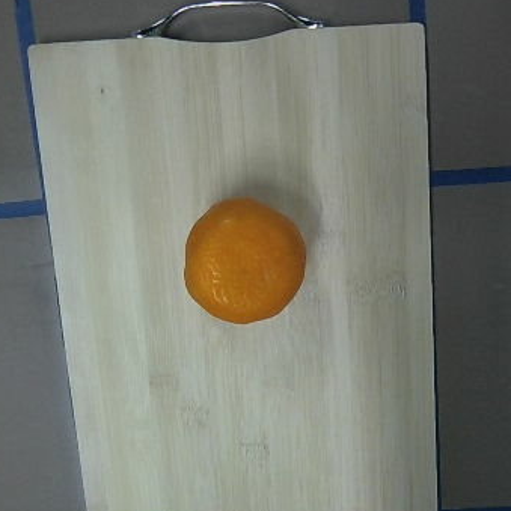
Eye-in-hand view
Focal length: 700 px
- Ignoring how they appear in the image, which is smaller: the cutting board at x=285, y=424 or the orange at x=246, y=249?
= orange
- Image question: is the orange at x=246, y=249 up or down from the cutting board at x=285, y=424?
= up
